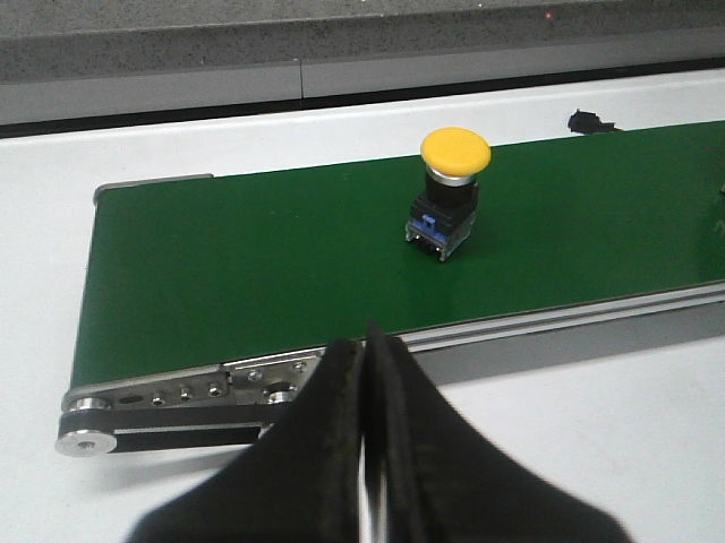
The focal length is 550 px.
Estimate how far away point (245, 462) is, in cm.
7.0
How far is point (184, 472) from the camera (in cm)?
32.4
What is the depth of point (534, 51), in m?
0.57
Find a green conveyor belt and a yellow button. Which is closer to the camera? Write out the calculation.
Green conveyor belt: pixel (238, 266), depth ≈ 33.8 cm
Yellow button: pixel (454, 152), depth ≈ 29.3 cm
Compare the depths: 29.3 < 33.8
Closer: yellow button
